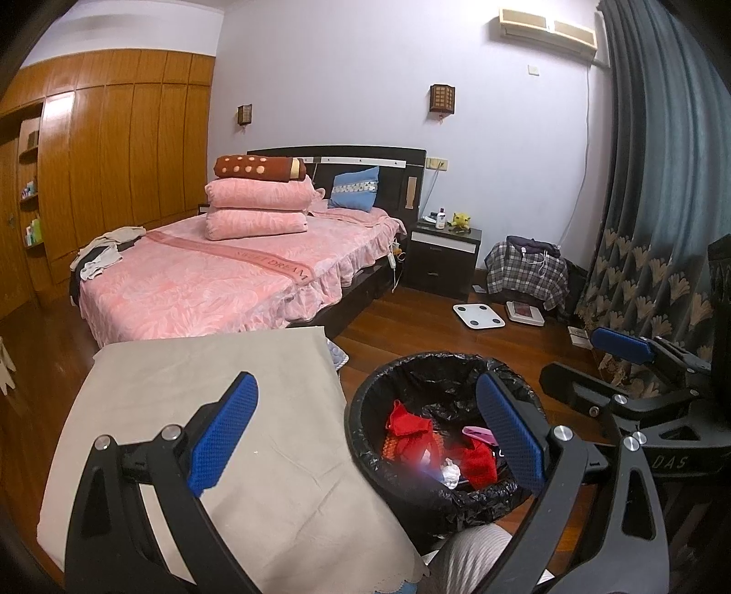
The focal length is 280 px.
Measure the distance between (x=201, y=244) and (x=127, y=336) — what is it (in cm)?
85.4

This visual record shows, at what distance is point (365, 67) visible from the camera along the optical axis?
1.836m

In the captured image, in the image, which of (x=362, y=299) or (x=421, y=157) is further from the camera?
(x=421, y=157)

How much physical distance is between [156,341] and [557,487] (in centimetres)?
73.9

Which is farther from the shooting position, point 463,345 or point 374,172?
point 374,172

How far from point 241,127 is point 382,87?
5.740ft

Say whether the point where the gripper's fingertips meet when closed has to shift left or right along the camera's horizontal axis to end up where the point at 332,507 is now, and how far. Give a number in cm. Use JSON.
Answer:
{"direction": "left", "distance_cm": 4.5}

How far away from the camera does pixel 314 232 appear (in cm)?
159.1

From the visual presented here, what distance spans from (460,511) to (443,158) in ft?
7.320

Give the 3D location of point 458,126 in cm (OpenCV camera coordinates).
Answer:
(70.6, -134.5, 179.6)

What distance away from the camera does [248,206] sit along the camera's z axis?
138.7cm

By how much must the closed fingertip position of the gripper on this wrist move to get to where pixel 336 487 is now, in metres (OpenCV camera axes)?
(-0.042, 0.213, 0.180)

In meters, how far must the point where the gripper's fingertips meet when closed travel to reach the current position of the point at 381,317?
1.566

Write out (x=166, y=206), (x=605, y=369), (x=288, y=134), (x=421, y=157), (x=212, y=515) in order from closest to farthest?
(x=212, y=515) < (x=605, y=369) < (x=421, y=157) < (x=288, y=134) < (x=166, y=206)

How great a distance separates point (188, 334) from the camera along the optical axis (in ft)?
2.170

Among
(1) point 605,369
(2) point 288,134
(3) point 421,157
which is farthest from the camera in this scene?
(2) point 288,134

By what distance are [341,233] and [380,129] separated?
1.158 m

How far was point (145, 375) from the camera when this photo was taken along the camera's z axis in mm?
428

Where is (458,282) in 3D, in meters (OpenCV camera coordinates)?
(0.642, -0.129, 1.913)

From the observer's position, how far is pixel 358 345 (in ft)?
4.709

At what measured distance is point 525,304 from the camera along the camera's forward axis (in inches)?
73.73

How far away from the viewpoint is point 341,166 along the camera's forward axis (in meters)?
2.247

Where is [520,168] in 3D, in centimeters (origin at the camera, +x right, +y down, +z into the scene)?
(115.4, -99.7, 172.7)

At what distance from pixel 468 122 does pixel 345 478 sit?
2.295 meters

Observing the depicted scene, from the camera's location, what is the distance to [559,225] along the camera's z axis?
1.742 m

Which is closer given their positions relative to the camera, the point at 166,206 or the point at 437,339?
the point at 437,339

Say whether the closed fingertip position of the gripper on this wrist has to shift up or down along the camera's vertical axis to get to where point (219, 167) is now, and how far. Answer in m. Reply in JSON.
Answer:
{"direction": "up", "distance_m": 0.764}
